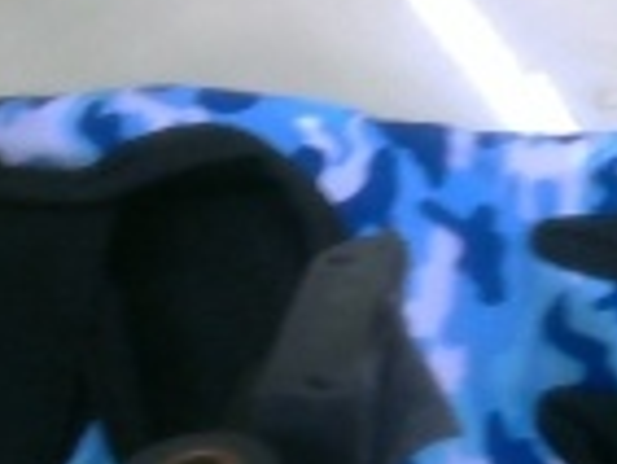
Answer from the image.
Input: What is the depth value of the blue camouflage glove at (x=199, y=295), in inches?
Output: About 5.4 in
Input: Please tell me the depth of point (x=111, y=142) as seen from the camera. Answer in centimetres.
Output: About 13.9 cm
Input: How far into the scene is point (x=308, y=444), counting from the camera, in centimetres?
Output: About 7.3 cm
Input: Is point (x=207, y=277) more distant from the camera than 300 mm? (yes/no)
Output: No
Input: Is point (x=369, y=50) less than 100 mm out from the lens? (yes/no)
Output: No
